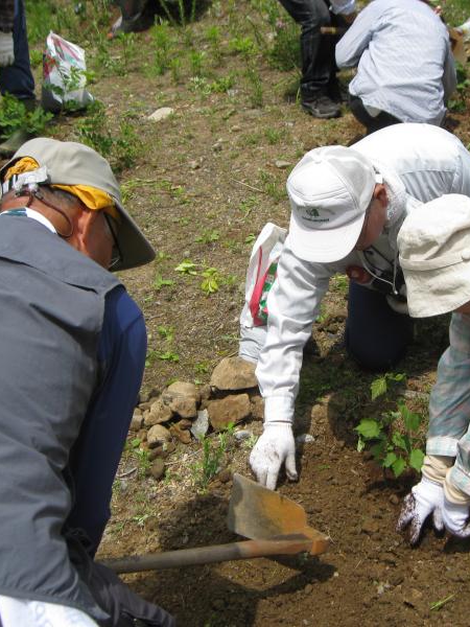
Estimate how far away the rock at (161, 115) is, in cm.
537.1
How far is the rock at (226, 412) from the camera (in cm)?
282.2
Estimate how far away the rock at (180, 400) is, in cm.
289.8
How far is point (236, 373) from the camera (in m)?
2.912
